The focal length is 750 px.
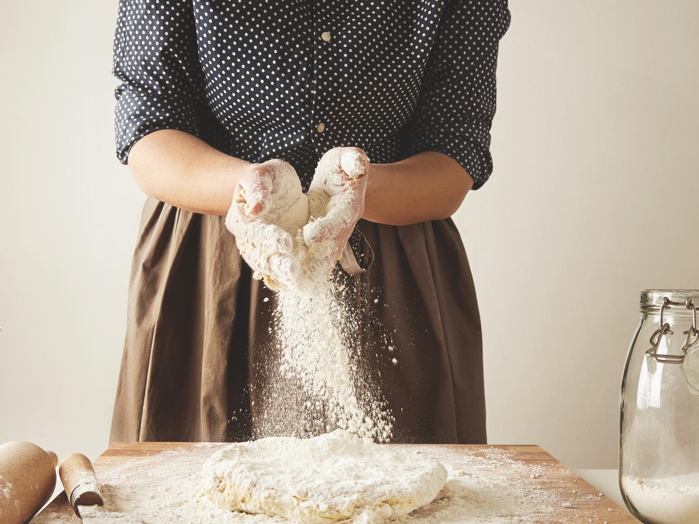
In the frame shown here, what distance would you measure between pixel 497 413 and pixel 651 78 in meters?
1.11

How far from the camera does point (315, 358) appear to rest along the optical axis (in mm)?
1033

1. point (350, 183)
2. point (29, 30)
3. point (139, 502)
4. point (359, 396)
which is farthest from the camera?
point (29, 30)

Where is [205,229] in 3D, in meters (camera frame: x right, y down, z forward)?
(-0.24, -0.05, 1.24)

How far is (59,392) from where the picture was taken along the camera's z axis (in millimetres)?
2199

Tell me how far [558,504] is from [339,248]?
0.38m

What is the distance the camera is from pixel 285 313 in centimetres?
109

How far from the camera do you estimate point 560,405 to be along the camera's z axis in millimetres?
2322

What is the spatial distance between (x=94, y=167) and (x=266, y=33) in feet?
3.90

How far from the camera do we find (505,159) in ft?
7.43

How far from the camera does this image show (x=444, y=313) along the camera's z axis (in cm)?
131

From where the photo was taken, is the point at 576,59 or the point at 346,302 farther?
the point at 576,59

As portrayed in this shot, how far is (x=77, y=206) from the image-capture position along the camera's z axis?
7.16ft

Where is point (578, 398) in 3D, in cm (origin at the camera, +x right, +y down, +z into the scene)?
(71, 42, 232)

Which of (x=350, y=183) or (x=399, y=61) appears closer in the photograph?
(x=350, y=183)

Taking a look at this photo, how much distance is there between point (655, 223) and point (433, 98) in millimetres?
1307

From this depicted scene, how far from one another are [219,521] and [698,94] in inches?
82.0

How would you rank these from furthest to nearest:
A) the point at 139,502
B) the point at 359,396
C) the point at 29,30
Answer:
the point at 29,30 > the point at 359,396 > the point at 139,502

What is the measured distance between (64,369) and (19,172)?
23.4 inches

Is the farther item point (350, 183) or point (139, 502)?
point (350, 183)

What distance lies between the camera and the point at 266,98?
1.17 m

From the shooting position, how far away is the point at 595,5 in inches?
87.8

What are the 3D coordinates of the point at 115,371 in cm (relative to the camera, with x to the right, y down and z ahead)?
(-70, 33, 221)
